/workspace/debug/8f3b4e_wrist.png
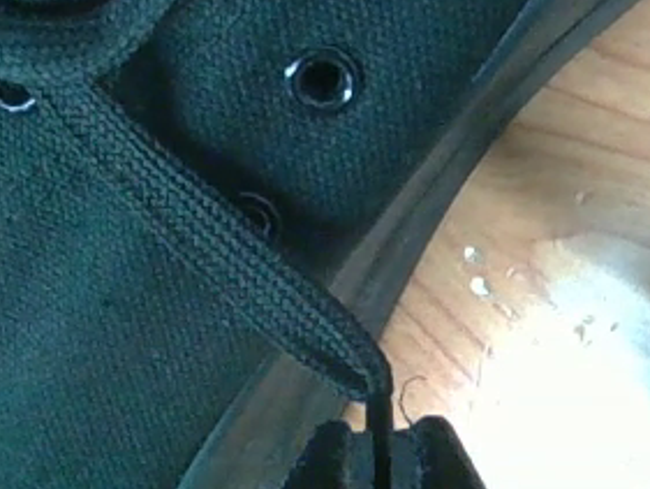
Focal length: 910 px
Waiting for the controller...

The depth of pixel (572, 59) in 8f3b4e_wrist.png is 12.0 cm.
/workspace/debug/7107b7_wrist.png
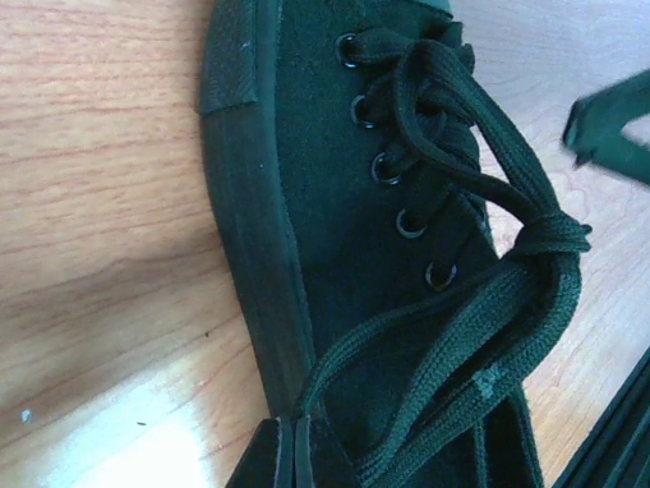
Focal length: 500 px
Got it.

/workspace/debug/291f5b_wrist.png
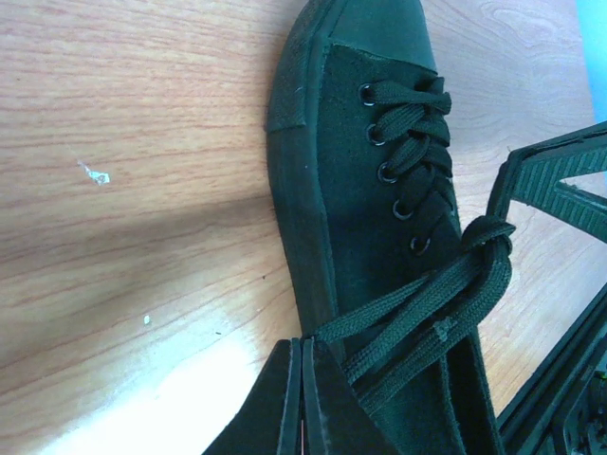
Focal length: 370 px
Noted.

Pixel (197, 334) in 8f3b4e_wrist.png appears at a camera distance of 11.7 cm.
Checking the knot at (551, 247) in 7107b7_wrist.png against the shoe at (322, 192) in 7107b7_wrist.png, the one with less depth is the knot.
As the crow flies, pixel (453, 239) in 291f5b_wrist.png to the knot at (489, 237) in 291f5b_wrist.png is 3.0 cm.
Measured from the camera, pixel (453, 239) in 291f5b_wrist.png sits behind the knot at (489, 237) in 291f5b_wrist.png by 3.0 cm.
